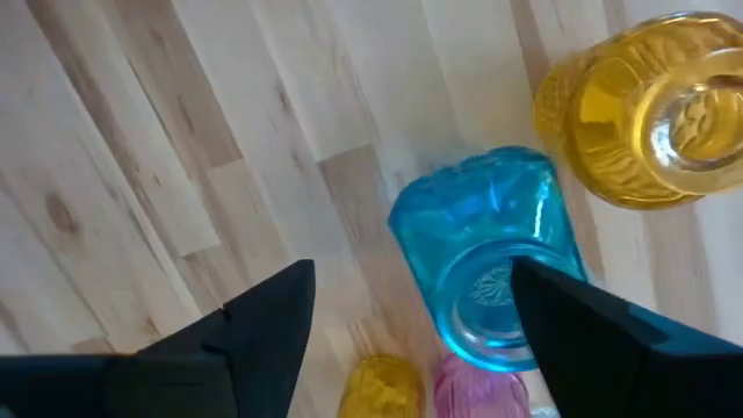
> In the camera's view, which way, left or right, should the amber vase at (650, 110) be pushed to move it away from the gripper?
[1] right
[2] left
1
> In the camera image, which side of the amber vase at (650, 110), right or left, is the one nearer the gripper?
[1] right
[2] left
2
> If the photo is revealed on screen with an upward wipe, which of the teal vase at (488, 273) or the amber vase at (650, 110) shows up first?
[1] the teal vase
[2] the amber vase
1
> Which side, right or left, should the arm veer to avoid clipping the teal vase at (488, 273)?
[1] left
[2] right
1
